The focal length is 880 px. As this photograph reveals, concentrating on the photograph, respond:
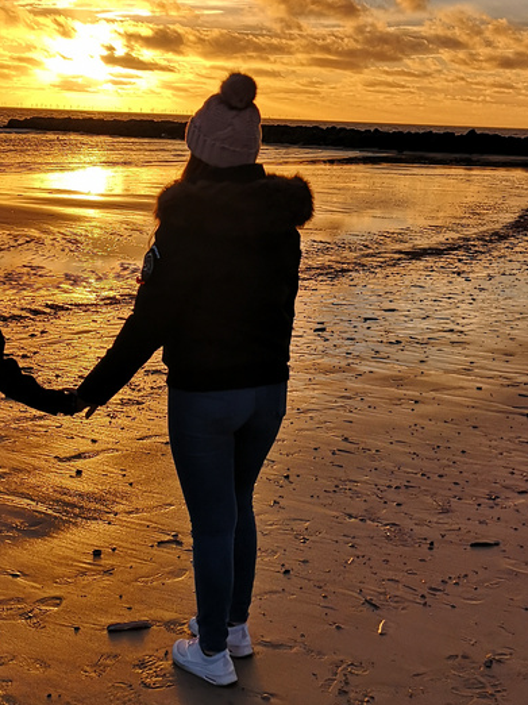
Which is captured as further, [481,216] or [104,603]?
[481,216]

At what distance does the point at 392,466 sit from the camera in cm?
630

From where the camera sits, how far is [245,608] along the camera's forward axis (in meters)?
4.08

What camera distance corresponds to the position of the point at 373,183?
32.3m

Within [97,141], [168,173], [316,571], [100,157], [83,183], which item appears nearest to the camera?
[316,571]

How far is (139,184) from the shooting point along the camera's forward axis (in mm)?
29561

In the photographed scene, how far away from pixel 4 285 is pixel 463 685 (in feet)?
32.9

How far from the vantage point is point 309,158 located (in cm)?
4651

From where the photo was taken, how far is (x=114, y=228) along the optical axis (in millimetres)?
18504

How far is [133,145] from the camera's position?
5989cm

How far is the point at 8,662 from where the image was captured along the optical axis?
387 cm

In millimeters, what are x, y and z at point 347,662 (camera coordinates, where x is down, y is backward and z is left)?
(1403, -4058, -370)

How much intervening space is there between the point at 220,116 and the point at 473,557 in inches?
115

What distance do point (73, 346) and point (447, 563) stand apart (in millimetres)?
5358

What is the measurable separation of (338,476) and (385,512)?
601 millimetres

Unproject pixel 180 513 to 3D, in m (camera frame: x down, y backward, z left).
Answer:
(1.00, -5.42, 0.52)

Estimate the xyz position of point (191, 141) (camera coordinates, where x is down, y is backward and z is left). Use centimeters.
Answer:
(-88, -366, 31)

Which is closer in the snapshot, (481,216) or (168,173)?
(481,216)

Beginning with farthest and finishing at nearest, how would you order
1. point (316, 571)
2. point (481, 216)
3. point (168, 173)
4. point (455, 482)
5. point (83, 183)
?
point (168, 173), point (83, 183), point (481, 216), point (455, 482), point (316, 571)

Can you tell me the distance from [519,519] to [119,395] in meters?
3.54

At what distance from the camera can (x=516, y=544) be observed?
5.25 metres

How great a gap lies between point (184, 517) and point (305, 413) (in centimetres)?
215

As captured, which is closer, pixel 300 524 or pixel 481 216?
pixel 300 524
